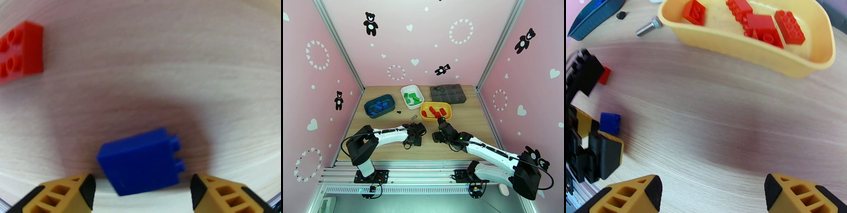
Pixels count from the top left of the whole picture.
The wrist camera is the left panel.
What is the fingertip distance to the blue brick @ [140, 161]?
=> 31 mm.
